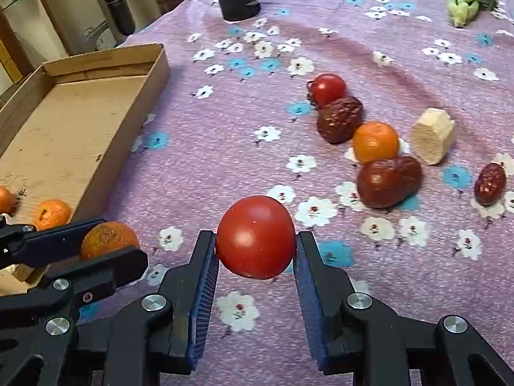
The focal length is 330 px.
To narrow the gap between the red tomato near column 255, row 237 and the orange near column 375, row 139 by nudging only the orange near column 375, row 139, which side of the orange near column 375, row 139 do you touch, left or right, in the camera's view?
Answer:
right
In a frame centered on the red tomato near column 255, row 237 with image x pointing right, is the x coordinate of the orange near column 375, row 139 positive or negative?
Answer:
positive
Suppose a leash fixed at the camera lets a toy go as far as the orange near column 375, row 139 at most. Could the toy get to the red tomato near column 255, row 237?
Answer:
yes
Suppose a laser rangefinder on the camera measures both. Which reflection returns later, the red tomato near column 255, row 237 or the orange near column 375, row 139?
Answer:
the orange
